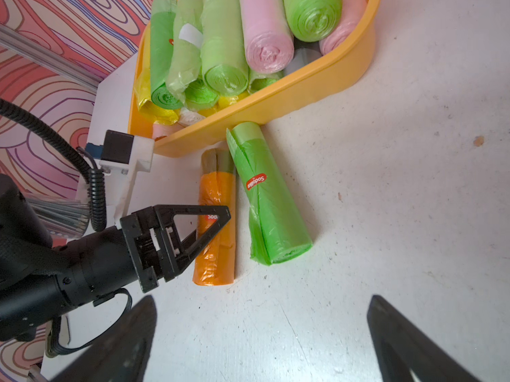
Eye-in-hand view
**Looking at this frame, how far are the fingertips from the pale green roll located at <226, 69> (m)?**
~0.210 m.

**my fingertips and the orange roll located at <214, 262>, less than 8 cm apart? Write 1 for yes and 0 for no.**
0

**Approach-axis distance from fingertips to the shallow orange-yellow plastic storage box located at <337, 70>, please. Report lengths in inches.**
~6.0 in.

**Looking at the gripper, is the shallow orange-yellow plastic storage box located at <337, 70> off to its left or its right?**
Right.

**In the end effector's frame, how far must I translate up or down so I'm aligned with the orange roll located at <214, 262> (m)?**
0.104 m down.

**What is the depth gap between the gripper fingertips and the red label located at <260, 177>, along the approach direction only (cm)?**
~15.0 cm.

